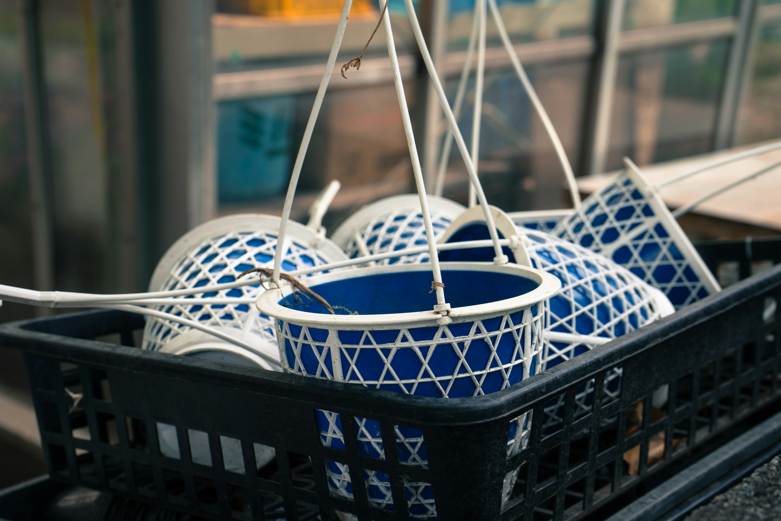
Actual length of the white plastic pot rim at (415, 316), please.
18.0 cm
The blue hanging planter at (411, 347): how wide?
17.4 cm
